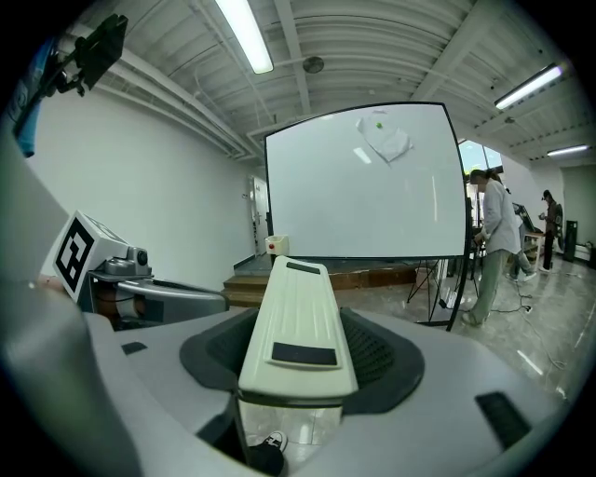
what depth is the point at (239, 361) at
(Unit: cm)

Approximately 7.3 centimetres.

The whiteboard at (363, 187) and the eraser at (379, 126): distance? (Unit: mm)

~377 millimetres

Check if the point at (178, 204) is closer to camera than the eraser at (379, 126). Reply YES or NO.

NO

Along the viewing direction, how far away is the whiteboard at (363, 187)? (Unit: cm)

Its depth is about 70.1 centimetres.

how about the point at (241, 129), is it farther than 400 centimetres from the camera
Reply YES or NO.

NO

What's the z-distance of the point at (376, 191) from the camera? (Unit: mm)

Depth: 675 millimetres.

